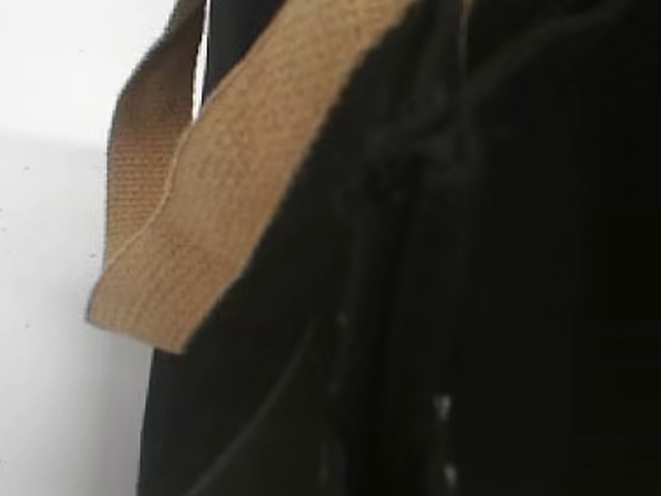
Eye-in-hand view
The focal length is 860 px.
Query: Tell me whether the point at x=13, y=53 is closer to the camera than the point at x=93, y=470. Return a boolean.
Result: false
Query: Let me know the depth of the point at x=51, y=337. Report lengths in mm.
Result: 310 mm
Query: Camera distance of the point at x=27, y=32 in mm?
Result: 479 mm
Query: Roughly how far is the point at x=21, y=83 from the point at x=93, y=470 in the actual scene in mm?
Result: 241 mm
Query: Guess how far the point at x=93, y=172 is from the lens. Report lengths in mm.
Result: 382 mm
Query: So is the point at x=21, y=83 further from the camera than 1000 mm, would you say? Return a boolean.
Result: false
